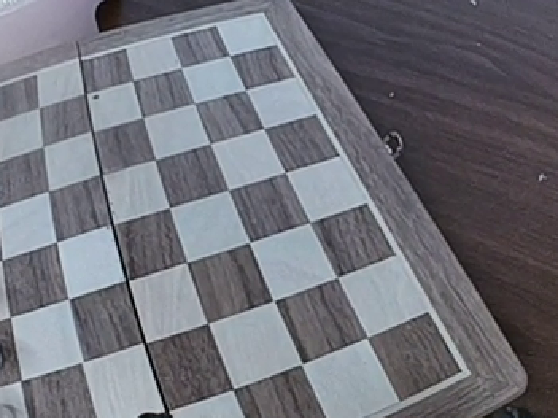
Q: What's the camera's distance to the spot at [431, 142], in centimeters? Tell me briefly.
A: The z-distance from the camera to the spot at [431, 142] is 31.1 centimeters.
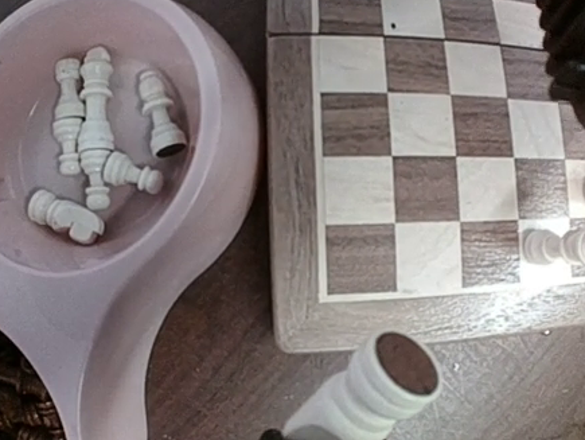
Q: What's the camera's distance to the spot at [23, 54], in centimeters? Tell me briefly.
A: The z-distance from the camera to the spot at [23, 54] is 18.5 centimeters.
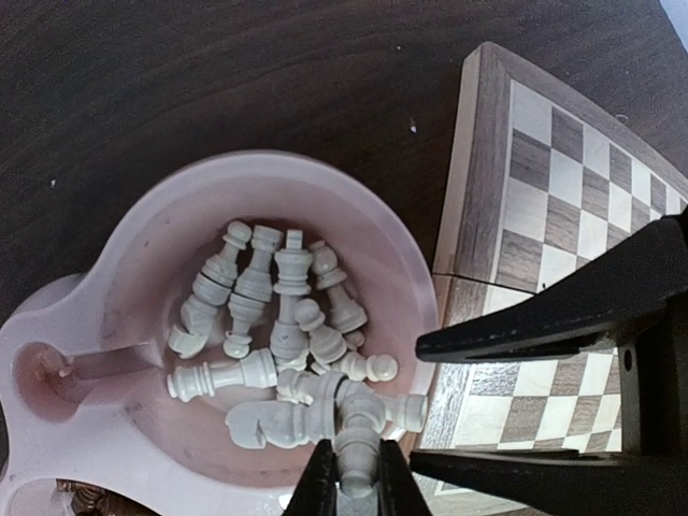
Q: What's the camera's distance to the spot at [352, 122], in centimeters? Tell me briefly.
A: The z-distance from the camera to the spot at [352, 122] is 18.2 centimeters.
